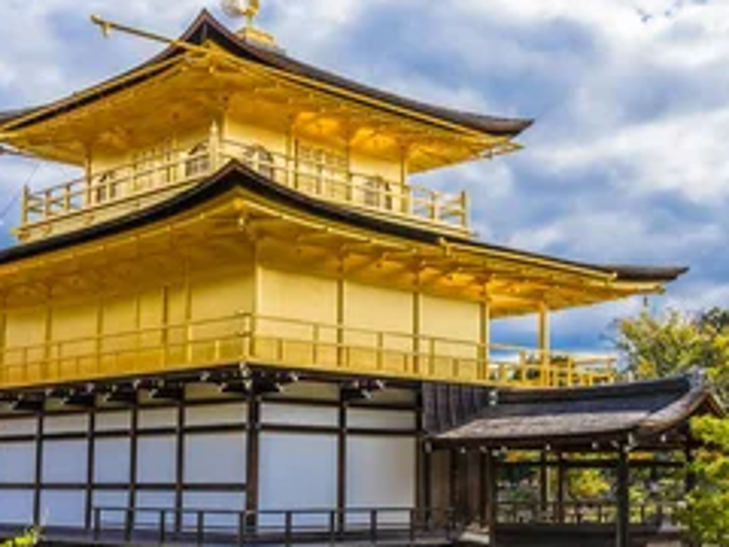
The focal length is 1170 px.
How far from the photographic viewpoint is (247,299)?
18546 millimetres

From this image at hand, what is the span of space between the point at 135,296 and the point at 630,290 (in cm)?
946

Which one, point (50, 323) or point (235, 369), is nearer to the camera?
point (235, 369)

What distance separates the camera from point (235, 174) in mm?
16512

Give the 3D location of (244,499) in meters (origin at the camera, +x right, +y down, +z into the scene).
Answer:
(-1.77, 3.38, 17.47)

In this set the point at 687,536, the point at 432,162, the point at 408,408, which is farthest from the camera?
the point at 432,162

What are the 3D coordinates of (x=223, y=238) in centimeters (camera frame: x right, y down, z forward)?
(-219, -53, 1849)

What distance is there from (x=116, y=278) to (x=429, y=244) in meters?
5.91

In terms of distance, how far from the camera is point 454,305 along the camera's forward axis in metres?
21.4

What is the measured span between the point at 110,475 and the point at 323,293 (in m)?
4.97

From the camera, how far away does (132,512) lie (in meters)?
18.7

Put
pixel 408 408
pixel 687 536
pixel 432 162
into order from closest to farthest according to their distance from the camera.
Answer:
1. pixel 687 536
2. pixel 408 408
3. pixel 432 162

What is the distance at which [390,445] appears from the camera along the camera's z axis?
766 inches

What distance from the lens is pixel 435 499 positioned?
19.8 metres

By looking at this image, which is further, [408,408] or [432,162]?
[432,162]

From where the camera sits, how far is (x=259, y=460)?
17.7 metres

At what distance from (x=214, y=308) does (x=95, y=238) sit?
2.29 meters

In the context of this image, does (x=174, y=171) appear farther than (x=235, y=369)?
Yes

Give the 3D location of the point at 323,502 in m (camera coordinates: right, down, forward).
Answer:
(-0.63, 3.61, 18.35)

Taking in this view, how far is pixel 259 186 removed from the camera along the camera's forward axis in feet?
54.8

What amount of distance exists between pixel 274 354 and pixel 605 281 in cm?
747

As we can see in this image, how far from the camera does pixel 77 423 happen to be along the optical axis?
70.7ft

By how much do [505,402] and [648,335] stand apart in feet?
65.6
